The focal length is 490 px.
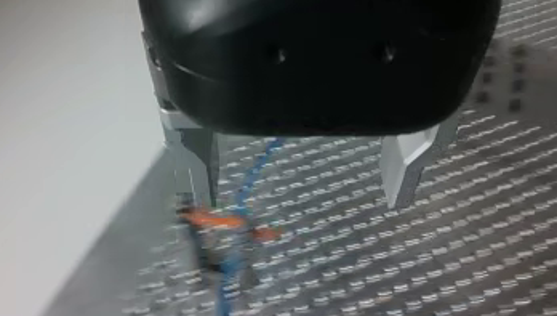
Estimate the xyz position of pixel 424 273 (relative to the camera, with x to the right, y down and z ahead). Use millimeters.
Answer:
(105, 83, 351)

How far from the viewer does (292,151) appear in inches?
16.79

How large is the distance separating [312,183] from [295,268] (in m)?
0.081

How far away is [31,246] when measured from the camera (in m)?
0.355

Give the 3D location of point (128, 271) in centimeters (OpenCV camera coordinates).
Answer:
(-10.6, 8.1, 34.0)

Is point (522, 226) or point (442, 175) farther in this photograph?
point (442, 175)

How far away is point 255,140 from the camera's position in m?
0.432

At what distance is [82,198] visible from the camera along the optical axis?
0.385 metres

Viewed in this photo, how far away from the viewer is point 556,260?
0.362 meters

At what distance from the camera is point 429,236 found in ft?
1.220

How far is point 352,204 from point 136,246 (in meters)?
0.170

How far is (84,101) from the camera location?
0.462 meters

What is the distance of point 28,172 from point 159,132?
0.368ft

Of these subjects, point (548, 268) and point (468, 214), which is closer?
point (548, 268)

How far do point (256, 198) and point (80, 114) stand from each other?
0.191m

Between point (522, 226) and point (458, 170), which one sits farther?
point (458, 170)

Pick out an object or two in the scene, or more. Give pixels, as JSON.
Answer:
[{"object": "blurred orange clip", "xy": [223, 223]}]

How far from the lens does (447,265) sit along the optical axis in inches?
14.01
